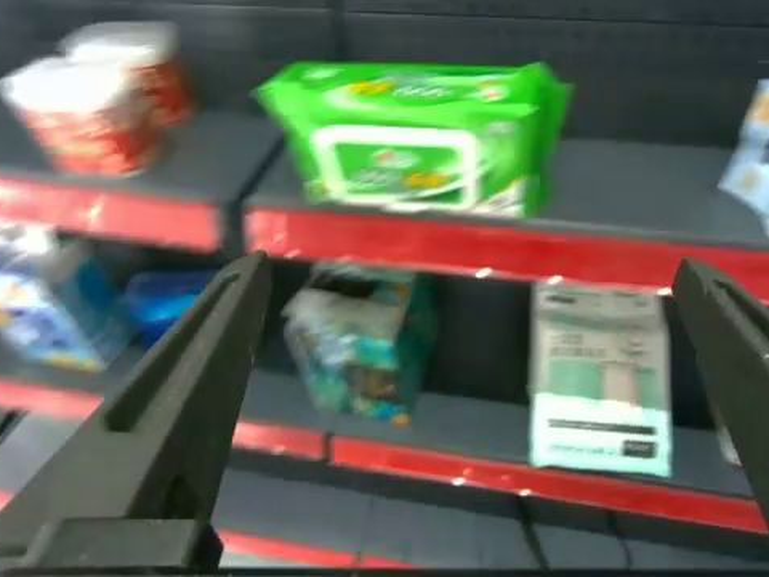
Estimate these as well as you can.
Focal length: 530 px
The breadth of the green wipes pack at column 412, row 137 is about 4.2 inches.
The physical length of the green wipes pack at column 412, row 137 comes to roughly 7.6 inches.
